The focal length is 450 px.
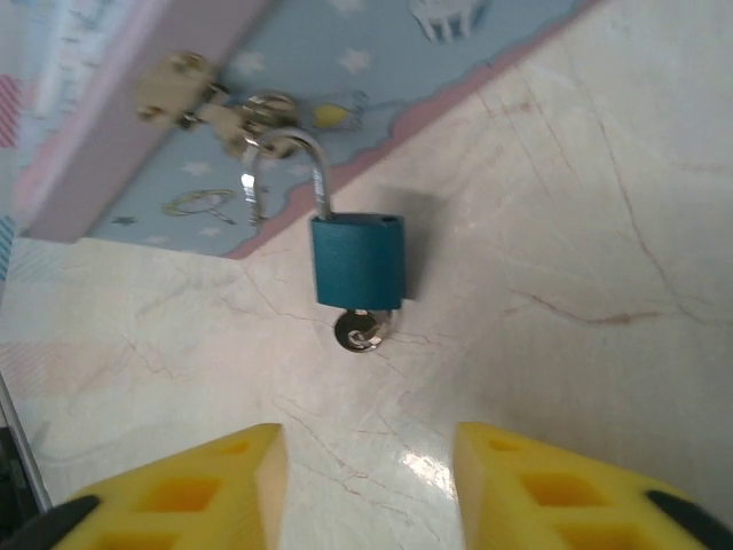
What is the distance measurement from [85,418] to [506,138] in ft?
1.033

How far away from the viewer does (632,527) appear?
0.057 meters

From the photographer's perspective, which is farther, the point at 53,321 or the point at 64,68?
the point at 53,321

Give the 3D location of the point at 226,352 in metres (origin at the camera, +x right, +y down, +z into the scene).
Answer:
(-0.056, 0.031, 0.186)

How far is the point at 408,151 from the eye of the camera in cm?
13.1

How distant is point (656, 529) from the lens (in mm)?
55

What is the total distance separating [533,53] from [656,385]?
0.261ft

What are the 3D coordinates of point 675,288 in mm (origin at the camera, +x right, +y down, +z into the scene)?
(59, 2, 83)

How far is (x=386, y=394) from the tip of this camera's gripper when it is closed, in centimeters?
3.5

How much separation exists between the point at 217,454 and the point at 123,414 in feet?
0.706

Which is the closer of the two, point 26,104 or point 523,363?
point 523,363

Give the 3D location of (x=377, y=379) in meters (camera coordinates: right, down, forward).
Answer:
(0.005, 0.030, 0.130)

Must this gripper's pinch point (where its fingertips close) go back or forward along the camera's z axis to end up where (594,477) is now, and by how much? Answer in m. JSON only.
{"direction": "back", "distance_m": 0.025}

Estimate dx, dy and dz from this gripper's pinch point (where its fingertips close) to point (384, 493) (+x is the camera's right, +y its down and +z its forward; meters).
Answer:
(0.005, 0.025, 0.031)

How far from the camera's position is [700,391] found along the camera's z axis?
3.11 inches

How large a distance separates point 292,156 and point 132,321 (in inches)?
7.48

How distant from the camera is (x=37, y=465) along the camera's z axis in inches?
14.40

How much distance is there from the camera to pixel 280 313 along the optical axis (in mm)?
165

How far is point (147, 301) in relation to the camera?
24.8cm

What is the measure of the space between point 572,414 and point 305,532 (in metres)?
0.096

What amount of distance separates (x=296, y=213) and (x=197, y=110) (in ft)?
0.209

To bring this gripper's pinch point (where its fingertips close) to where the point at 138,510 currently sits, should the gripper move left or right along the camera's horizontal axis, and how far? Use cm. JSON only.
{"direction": "left", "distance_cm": 3.3}

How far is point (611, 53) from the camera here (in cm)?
9.5

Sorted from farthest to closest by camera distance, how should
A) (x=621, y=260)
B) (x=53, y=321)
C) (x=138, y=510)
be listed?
(x=53, y=321) > (x=621, y=260) > (x=138, y=510)

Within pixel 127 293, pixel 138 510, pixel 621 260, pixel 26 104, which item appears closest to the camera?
pixel 138 510

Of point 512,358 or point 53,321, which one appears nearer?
point 512,358

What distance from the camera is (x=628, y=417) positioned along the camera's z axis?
3.39 inches
